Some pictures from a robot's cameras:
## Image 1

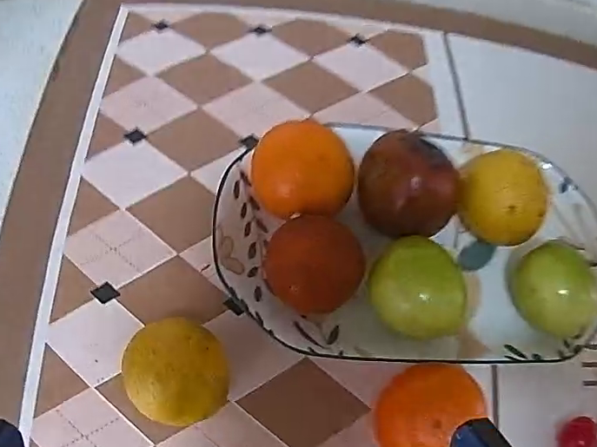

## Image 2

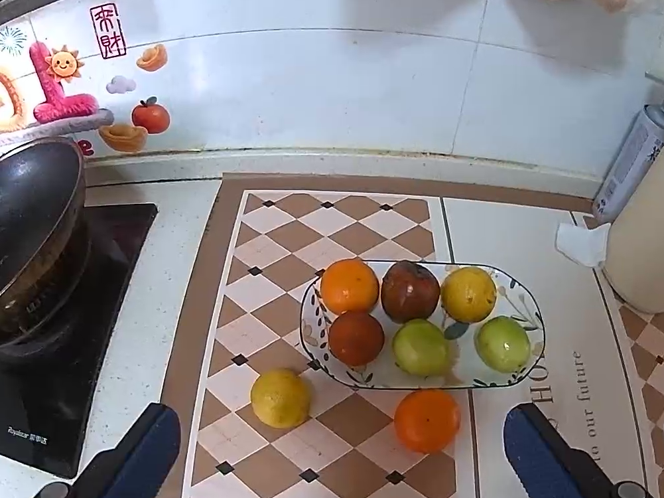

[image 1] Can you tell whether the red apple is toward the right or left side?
right
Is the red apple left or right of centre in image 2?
left
